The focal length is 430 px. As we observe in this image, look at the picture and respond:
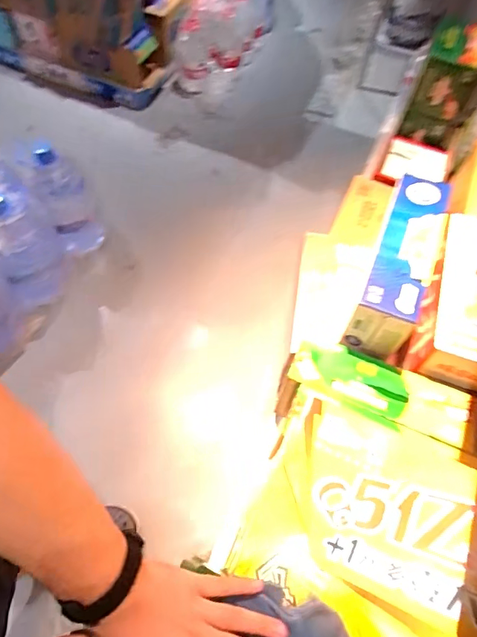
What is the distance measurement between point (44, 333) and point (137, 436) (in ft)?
1.781

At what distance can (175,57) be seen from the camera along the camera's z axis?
92.53 inches

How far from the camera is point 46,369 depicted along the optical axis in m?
1.662

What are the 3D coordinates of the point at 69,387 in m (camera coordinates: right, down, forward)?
(-0.664, 0.272, 1.692)

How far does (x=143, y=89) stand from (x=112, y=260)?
0.981m

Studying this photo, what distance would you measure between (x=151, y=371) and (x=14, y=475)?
1525mm

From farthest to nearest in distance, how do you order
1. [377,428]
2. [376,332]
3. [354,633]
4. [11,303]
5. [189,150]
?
1. [189,150]
2. [11,303]
3. [376,332]
4. [377,428]
5. [354,633]

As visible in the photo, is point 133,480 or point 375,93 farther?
point 375,93

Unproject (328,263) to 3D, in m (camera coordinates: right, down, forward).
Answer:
(0.268, -0.165, 1.287)

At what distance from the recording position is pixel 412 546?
57.0cm

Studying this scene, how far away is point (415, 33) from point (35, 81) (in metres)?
2.106

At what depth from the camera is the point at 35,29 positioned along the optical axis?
6.793 feet

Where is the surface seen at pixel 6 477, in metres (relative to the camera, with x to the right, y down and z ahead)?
(-0.171, 0.118, 0.318)

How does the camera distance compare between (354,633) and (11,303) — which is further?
(11,303)

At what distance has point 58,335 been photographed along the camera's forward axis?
1.706 metres

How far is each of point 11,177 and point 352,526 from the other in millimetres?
1478

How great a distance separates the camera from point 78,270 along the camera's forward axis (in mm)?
1758

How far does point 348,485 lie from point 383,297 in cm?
43.7

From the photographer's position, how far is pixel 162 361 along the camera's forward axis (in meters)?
1.863

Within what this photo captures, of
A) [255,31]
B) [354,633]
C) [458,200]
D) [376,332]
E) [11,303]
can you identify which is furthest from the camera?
[255,31]

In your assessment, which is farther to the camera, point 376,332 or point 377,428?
point 376,332

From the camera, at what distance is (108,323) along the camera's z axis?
71.71 inches

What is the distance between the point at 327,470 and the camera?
609 millimetres
